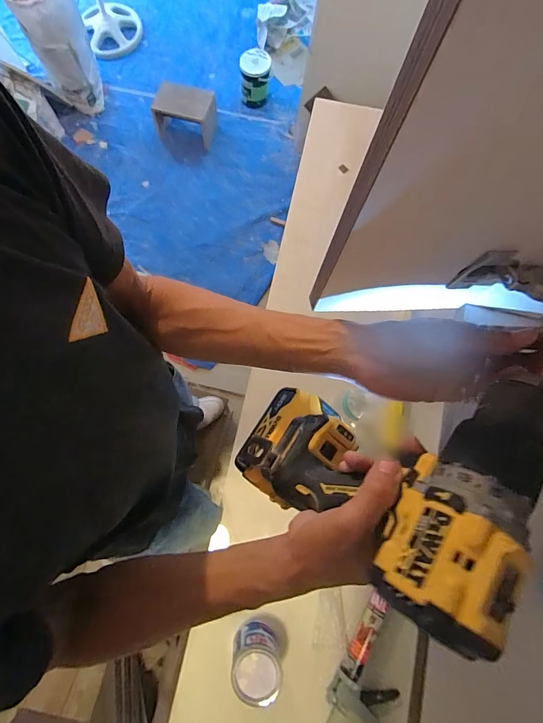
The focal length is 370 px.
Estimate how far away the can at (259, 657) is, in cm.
78.9
